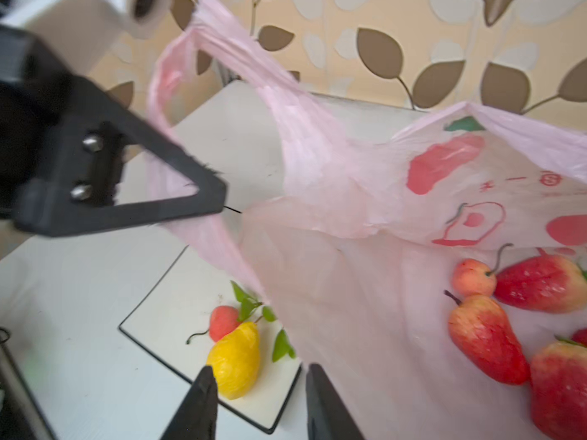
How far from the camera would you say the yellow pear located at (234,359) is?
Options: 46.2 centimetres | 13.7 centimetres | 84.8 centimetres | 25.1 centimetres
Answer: 25.1 centimetres
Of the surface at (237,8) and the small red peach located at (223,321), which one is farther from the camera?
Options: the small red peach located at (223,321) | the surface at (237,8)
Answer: the surface at (237,8)
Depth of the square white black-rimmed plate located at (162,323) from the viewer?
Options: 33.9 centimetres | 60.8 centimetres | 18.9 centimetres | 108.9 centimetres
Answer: 33.9 centimetres
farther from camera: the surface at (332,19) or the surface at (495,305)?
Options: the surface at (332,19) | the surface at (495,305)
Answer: the surface at (332,19)
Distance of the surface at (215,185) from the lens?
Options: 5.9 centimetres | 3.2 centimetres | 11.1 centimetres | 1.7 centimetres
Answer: 11.1 centimetres
